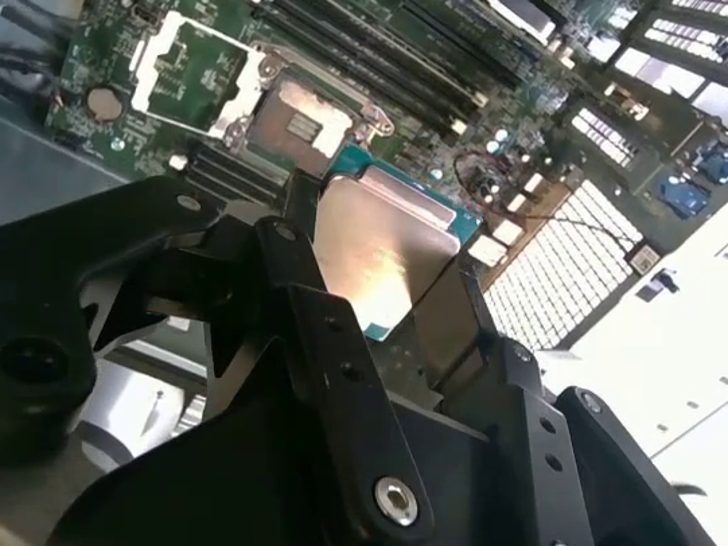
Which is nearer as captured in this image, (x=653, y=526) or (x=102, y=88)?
(x=653, y=526)

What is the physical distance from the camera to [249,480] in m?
0.066

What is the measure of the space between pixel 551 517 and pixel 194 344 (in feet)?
0.769

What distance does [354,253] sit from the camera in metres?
0.146

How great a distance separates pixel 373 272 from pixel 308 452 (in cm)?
8.4

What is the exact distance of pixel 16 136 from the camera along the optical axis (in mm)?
334

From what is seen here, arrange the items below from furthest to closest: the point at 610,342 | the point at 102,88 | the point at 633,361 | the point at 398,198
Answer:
the point at 633,361, the point at 102,88, the point at 610,342, the point at 398,198

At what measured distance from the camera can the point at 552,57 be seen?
10.43 inches

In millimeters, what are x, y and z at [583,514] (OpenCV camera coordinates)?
(31, 34, 75)

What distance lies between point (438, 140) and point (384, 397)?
11.80 inches

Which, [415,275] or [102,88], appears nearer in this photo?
[415,275]

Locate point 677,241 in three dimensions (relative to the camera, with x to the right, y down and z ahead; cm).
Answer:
(14.2, -1.4, 24.0)

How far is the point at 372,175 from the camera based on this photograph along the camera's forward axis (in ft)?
0.442

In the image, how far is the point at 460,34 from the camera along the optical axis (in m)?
0.317

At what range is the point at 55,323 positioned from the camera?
0.067 m

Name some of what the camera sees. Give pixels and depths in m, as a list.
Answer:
- cpu [381,253]: 0.146 m

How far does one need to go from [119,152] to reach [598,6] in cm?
31.6

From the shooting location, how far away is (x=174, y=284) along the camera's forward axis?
9.9cm
